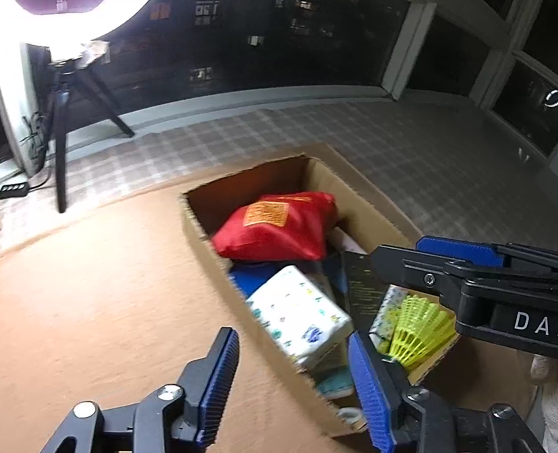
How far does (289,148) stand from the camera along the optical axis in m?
0.477

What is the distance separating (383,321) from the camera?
0.244m

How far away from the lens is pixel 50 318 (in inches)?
8.97

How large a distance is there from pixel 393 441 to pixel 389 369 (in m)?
0.028

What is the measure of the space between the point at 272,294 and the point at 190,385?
157 millimetres

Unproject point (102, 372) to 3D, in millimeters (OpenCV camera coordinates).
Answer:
(-160, 125, 208)

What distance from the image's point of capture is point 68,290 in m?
0.253

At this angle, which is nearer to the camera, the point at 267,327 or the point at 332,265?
the point at 267,327

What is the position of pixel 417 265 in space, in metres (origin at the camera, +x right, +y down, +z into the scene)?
(0.063, 0.017, 0.126)

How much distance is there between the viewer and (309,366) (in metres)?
0.194

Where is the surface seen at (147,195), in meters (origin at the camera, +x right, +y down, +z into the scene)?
(-0.170, -0.042, 0.357)

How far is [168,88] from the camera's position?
47.5cm

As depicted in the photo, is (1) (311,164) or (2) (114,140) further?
(2) (114,140)

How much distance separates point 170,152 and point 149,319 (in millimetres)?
273

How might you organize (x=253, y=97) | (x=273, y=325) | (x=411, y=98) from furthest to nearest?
1. (x=411, y=98)
2. (x=253, y=97)
3. (x=273, y=325)

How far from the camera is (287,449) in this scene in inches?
7.59

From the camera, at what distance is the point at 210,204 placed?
0.302 meters

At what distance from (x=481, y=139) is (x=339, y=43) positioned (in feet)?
1.701

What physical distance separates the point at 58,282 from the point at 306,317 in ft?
0.870

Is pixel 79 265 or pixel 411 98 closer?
pixel 79 265

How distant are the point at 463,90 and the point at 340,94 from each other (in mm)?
705

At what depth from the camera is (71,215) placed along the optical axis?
322 millimetres

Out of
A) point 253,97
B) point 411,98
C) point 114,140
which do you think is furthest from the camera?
point 411,98
